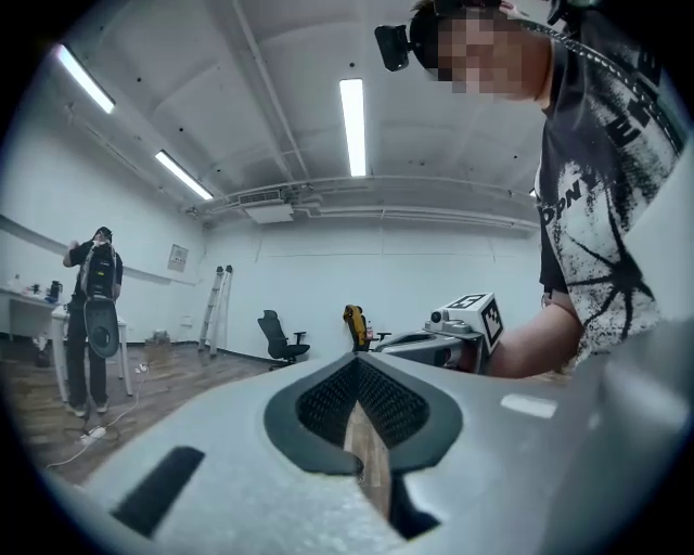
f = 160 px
Tell me if pixel <206, 268> is nearer to the camera than 30 ft.
Options: Yes | No
Yes
For this photo, is pixel <275, 247> or pixel <261, 372> closer to the camera?
Options: pixel <275, 247> | pixel <261, 372>
pixel <261, 372>
how much behind pixel <390, 177> is pixel <229, 269>
Options: 2.0 ft | 3.2 ft
3.2 ft
